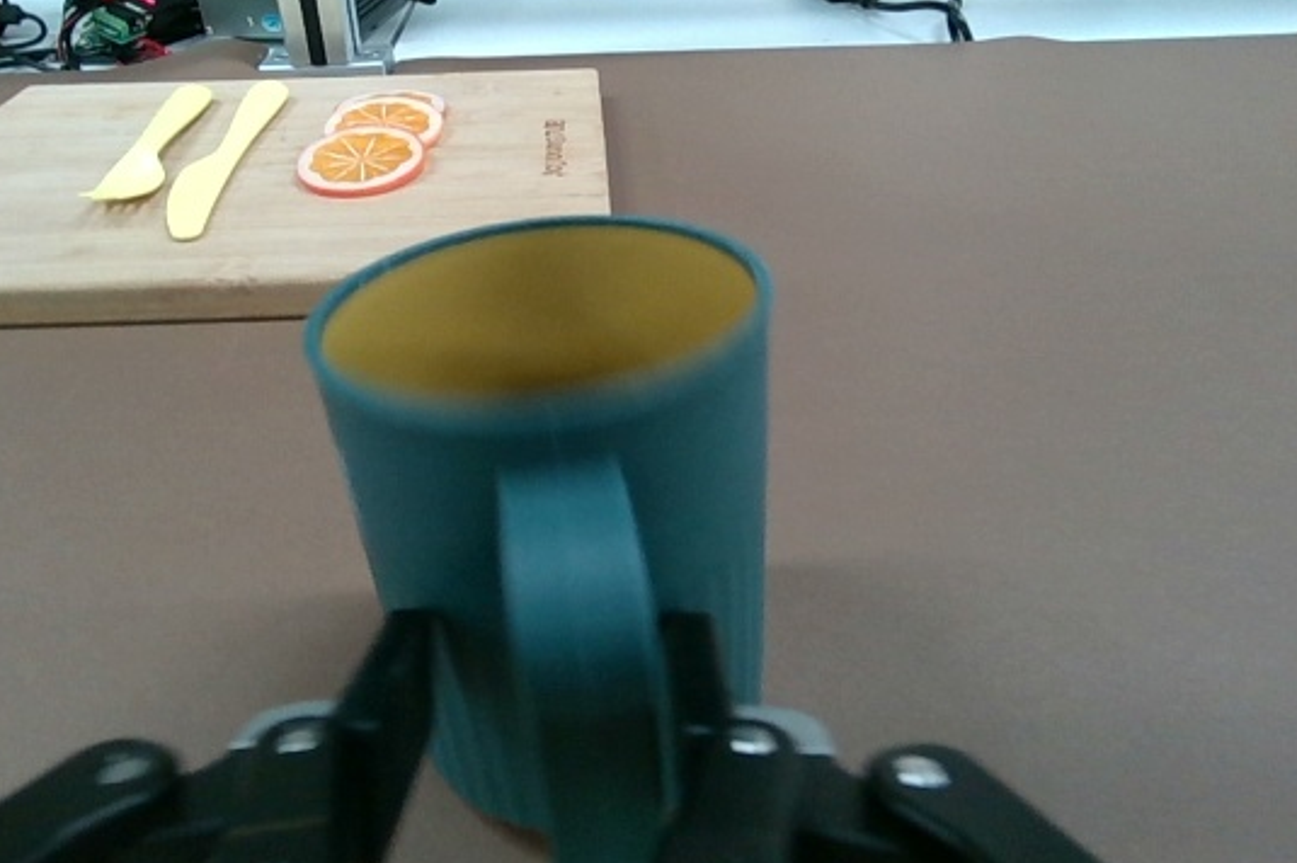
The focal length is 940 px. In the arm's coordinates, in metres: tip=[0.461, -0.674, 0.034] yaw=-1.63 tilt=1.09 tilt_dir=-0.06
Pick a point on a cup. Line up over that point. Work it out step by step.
Cup: pixel (539, 478)
Spot straight below the gripper: (547, 697)
Gap right in the image ≈ 0.001 m
Gap up in the image ≈ 0.001 m
Image right, in the arm's axes = (cos(yaw), sin(yaw)) = (cos(-1.63), sin(-1.63)) = (-0.059, -0.998)
Image up, in the arm's axes = (-sin(yaw), cos(yaw)) = (0.998, -0.059)
Move = gap right × image right + gap up × image up = 0.001 × (-0.059, -0.998) + 0.001 × (0.998, -0.059) = (0.001, -0.001) m
New position = tip + move = (0.461, -0.674) + (0.001, -0.001) = (0.462, -0.675) m
Distance to move = √(0.001² + (-0.001)²) = 0.001 m
Lined up already (within 0.02 m)? 0.001 < 0.02, so yes
